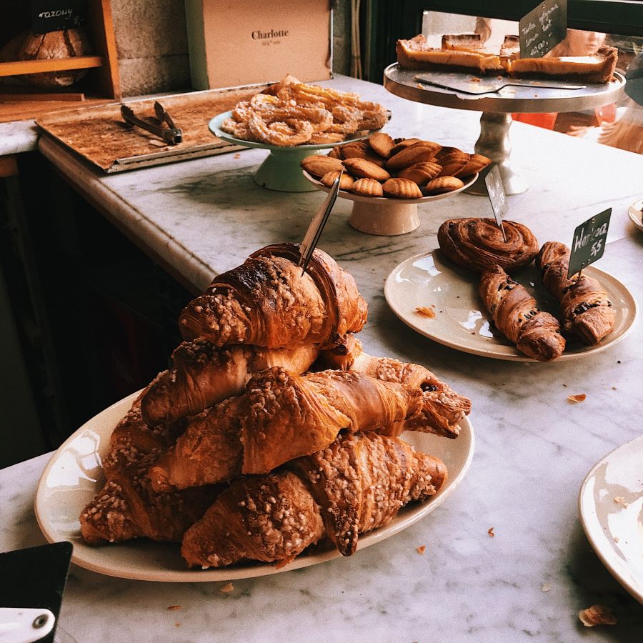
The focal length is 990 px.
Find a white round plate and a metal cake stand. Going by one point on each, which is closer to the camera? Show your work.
White round plate: at (163, 557), depth ≈ 66.9 cm
Metal cake stand: at (499, 106), depth ≈ 119.8 cm
Depths: 66.9 < 119.8
Closer to the camera: white round plate
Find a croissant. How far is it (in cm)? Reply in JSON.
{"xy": [287, 423], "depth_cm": 64.2}
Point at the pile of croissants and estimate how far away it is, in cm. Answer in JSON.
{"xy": [271, 424], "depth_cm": 64.4}
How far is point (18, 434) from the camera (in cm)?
173.9
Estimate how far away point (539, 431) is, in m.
0.825
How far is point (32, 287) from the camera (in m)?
1.707
